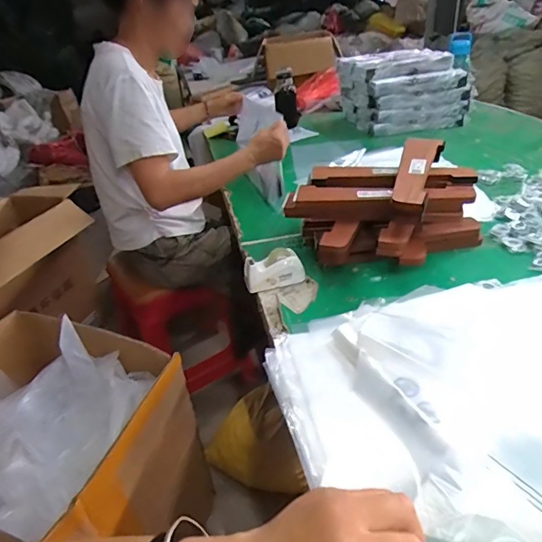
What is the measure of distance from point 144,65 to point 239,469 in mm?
1064

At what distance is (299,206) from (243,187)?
1.382 feet

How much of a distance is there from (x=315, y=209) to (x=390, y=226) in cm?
15.6

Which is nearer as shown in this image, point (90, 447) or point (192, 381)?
point (90, 447)

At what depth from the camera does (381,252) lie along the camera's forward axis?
2.693ft

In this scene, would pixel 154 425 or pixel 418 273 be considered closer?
pixel 154 425

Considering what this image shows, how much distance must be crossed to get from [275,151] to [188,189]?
22.4cm

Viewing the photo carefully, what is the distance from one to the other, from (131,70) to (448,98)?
1198mm

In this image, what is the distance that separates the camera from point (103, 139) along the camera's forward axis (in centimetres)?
102.3

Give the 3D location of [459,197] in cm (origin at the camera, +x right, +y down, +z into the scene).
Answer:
(37.2, -14.5, 85.2)

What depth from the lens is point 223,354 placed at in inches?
55.89

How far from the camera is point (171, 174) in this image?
3.262 ft

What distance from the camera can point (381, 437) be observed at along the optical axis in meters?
0.536

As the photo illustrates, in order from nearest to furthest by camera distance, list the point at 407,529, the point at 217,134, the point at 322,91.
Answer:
the point at 407,529, the point at 217,134, the point at 322,91

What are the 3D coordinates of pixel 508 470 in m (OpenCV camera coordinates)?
(0.272, 0.227, 0.494)

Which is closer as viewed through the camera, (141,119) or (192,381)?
(141,119)

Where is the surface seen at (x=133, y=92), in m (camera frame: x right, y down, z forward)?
(-0.307, -0.398, 0.962)

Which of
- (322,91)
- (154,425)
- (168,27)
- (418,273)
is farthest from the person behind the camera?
(322,91)

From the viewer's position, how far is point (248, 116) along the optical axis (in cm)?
147.6

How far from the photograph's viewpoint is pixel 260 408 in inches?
47.46

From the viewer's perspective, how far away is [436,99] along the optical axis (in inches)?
63.62

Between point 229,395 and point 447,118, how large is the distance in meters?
1.310

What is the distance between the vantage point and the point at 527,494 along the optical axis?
474 millimetres
